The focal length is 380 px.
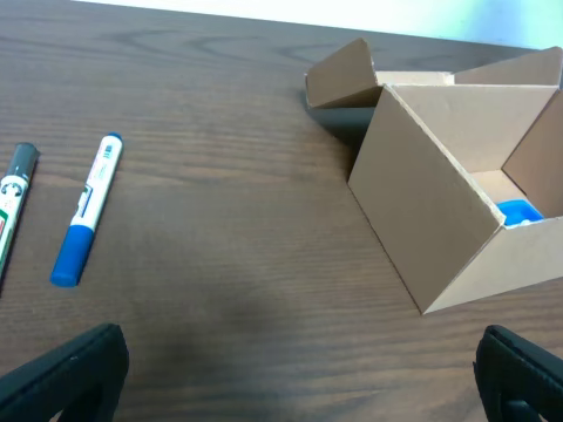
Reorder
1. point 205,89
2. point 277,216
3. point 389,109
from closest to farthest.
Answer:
point 389,109 → point 277,216 → point 205,89

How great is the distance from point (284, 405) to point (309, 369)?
0.025 meters

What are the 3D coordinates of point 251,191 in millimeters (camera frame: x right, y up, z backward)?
(-24, 16, -317)

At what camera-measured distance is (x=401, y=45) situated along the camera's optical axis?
59.6cm

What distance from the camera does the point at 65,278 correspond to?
9.02 inches

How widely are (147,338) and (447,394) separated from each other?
0.598 ft

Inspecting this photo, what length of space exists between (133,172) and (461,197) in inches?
9.56

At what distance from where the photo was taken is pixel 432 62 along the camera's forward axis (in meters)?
0.569

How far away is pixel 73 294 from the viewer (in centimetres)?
23.3

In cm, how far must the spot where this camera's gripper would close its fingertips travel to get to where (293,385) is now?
13.8

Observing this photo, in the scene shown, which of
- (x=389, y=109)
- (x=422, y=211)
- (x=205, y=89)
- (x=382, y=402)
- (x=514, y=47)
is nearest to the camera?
(x=382, y=402)

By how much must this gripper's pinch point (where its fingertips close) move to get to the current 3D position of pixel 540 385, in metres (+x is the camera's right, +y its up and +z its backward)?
(0.045, 0.001, 0.026)

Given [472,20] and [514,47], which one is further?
[514,47]

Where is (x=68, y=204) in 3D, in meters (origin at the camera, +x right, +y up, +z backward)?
(-0.152, 0.005, -0.278)

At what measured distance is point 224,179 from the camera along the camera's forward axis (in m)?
0.322

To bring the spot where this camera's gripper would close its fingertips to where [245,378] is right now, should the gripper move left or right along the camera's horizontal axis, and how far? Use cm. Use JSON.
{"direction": "left", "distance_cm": 2.3}

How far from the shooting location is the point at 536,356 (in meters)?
0.072

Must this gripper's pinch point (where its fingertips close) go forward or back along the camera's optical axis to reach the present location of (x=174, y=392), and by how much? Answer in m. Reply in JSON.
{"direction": "forward", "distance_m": 0.110}

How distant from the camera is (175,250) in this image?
0.266 m

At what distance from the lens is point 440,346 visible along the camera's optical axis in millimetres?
246

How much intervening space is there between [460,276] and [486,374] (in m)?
0.149

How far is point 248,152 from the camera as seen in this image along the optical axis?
0.351 m

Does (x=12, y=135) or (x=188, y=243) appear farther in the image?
(x=12, y=135)

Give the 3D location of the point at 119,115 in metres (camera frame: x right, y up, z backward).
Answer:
(-0.150, 0.088, -0.358)

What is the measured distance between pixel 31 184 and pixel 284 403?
0.776ft

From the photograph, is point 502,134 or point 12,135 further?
point 502,134

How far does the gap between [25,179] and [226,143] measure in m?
0.159
